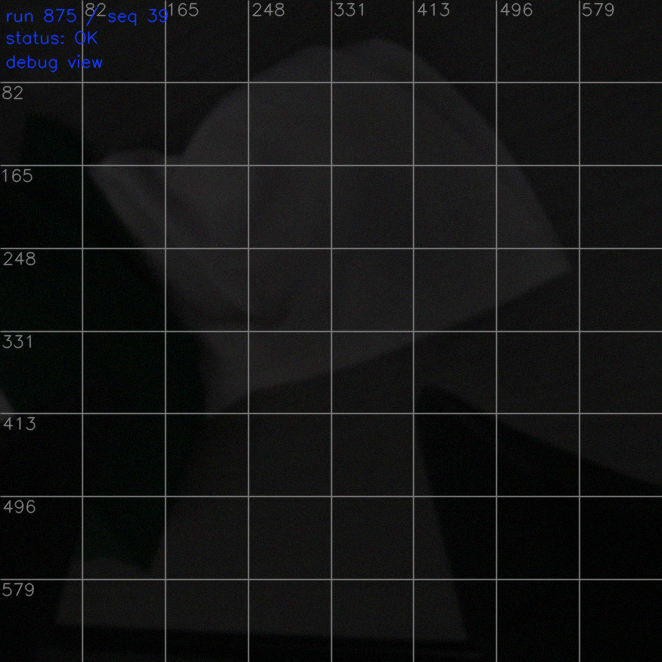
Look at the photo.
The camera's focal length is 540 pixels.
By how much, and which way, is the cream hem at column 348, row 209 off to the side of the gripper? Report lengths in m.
right 0.035 meters

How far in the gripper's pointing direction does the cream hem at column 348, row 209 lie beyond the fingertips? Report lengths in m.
around 0.100 meters

